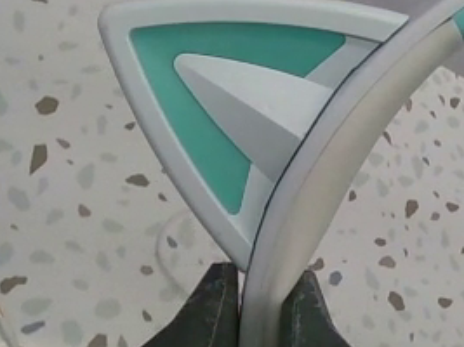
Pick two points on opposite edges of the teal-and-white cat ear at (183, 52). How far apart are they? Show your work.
Real size: about 4.1 cm
Endpoints: (112, 6), (306, 131)
Apparent size = sqrt((306 - 112)^2 + (131 - 6)^2) = 231 px
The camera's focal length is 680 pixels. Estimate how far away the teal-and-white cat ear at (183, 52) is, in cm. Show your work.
Distance from the camera = focal length * real size / apparent size = 680 * 4.1 / 231 = 12.1 cm
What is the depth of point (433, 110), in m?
0.767
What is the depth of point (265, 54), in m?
0.120
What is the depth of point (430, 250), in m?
0.690
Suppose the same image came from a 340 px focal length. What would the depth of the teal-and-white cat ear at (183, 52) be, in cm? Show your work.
Distance from the camera = focal length * real size / apparent size = 340 * 4.1 / 231 = 6.0 cm
